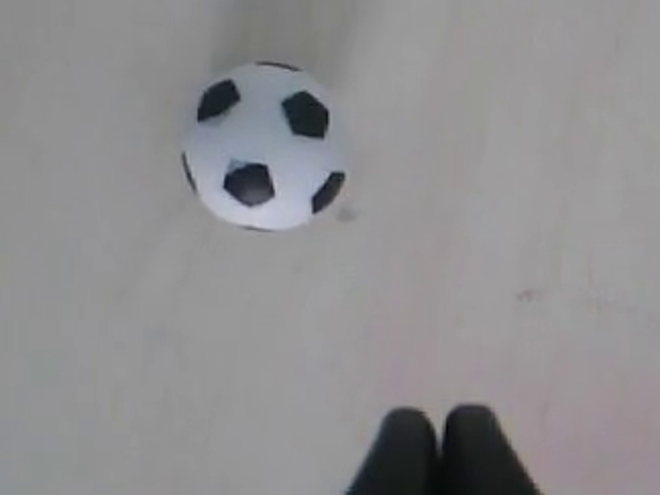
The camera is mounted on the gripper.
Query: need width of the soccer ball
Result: around 1.2 in
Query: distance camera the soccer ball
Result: around 7.6 in
